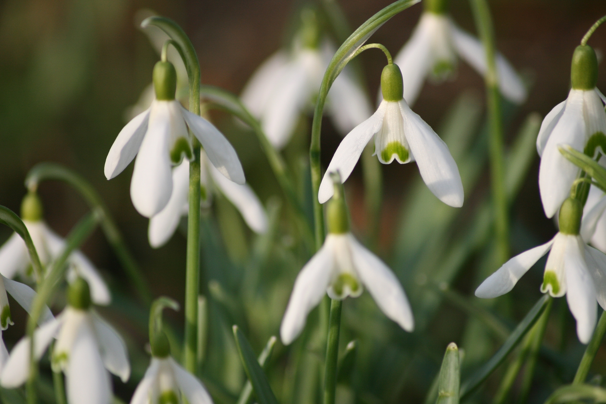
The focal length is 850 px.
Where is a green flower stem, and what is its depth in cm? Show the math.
Pixel: (194, 188)
Edges: (173, 21), (194, 372)
Apparent size = √((194 − 173)² + (372 − 21)²) = 352 px
True size ≈ 6.3 cm
Depth = focal length × true size / apparent size = 850 × 6.3 / 352 = 15.2 cm
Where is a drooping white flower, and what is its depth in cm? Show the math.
Pixel: (165, 145)
Edges: (131, 198), (188, 111)
Apparent size = √((188 − 131)² + (198 − 111)²) = 104 px
True size ≈ 1.8 cm
Depth = focal length × true size / apparent size = 850 × 1.8 / 104 = 14.7 cm
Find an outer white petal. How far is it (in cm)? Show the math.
Pixel: (554, 160)
Edges: (547, 216), (577, 89)
Apparent size = √((577 − 547)² + (216 − 89)²) = 130 px
True size ≈ 2.2 cm
Depth = focal length × true size / apparent size = 850 × 2.2 / 130 = 14.4 cm
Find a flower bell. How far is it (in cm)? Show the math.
Pixel: (343, 274)
Edges: (288, 343), (338, 175)
Apparent size = √((338 − 288)² + (343 − 175)²) = 175 px
True size ≈ 2.7 cm
Depth = focal length × true size / apparent size = 850 × 2.7 / 175 = 13.1 cm
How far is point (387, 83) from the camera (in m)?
0.147
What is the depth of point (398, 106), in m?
0.148
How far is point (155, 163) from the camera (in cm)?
14.0
